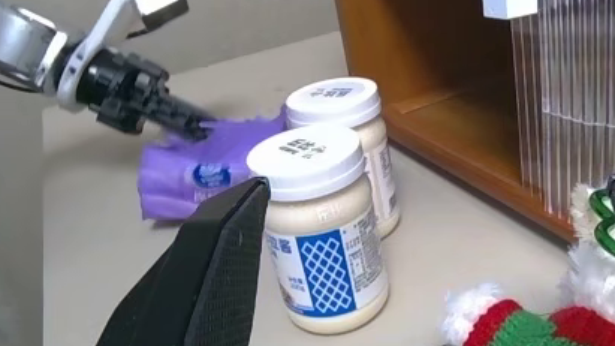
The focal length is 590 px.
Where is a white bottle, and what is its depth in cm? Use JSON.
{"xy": [320, 241], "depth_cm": 28.1}
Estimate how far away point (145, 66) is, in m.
0.456
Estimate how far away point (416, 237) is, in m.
0.373
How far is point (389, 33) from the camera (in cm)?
47.8
